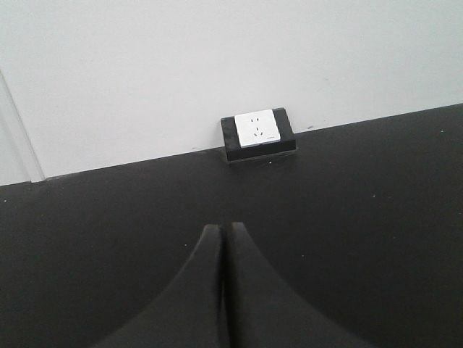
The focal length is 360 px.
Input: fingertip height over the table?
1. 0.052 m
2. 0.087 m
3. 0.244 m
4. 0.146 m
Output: 3
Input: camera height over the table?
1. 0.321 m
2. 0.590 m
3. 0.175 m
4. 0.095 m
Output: 1
